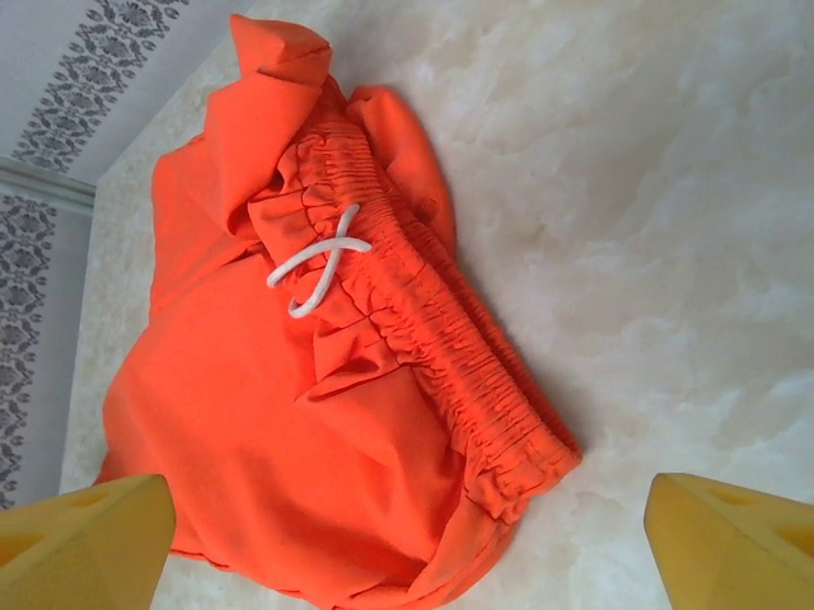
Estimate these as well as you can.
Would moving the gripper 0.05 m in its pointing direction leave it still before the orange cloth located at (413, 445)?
yes
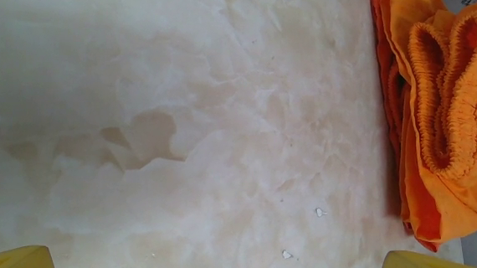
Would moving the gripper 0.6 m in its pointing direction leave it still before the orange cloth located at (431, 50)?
no
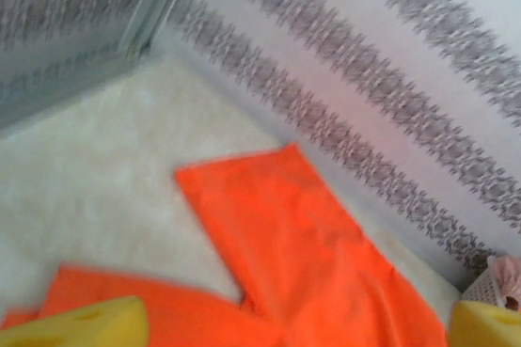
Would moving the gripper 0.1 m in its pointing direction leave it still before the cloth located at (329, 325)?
yes
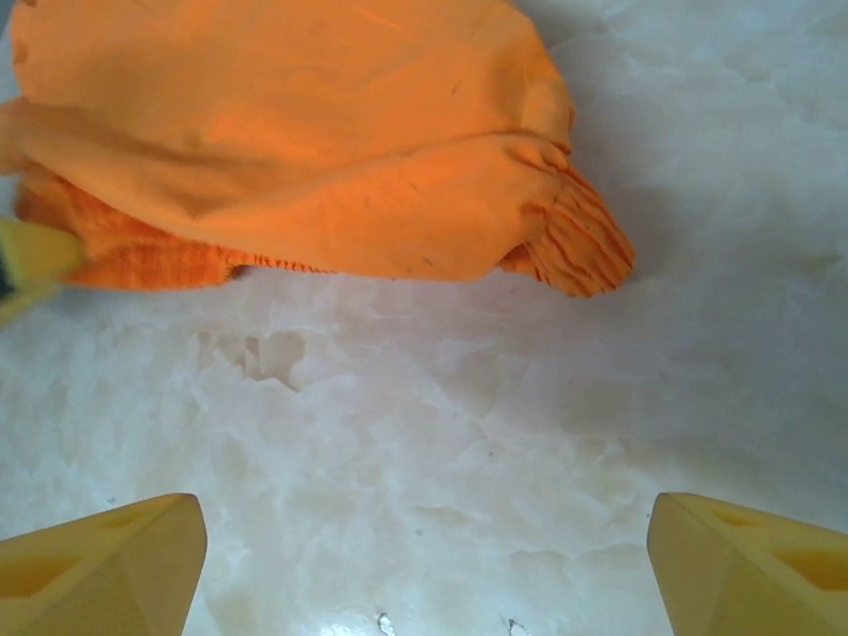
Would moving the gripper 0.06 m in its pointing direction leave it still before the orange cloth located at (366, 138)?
yes
